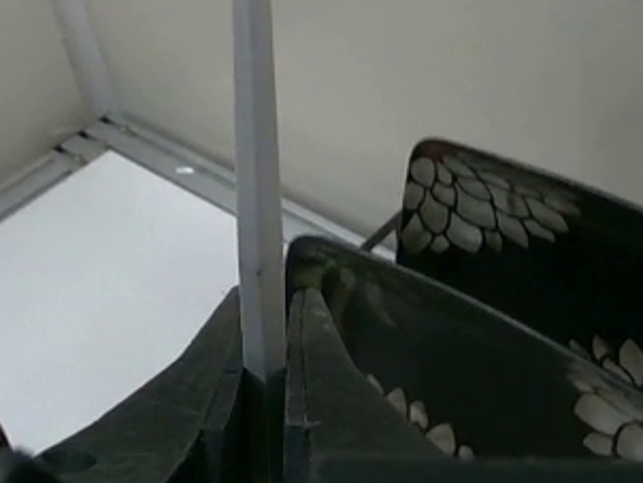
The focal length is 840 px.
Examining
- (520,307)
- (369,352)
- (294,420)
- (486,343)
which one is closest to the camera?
(294,420)

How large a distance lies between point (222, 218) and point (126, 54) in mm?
202

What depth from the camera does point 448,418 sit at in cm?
34.7

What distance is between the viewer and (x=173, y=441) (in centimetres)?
8.2

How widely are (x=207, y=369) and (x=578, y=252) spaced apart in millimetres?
289

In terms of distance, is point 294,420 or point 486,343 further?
point 486,343

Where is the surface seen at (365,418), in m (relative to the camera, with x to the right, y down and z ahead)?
(0.005, 0.019, 0.089)

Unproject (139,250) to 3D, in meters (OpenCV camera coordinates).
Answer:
(-0.150, 0.007, 0.686)

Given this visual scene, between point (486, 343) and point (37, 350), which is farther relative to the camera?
point (37, 350)

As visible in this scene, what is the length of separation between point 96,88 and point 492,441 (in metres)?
0.640

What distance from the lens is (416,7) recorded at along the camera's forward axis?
1.640 feet

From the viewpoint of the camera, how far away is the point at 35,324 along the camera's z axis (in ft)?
2.082

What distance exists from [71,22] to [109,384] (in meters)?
0.390

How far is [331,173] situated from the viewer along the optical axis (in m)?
0.666

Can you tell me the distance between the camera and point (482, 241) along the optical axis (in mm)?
399

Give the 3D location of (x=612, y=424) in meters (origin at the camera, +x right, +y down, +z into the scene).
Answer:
(0.100, 0.063, 0.293)

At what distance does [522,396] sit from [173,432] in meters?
0.250

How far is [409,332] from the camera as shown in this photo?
336mm

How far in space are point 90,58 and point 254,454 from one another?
2.580 feet

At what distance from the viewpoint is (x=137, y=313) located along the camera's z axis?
0.633 meters

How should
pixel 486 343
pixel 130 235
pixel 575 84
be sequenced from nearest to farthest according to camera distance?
1. pixel 486 343
2. pixel 575 84
3. pixel 130 235

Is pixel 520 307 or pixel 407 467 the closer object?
pixel 407 467

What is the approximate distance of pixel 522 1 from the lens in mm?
447
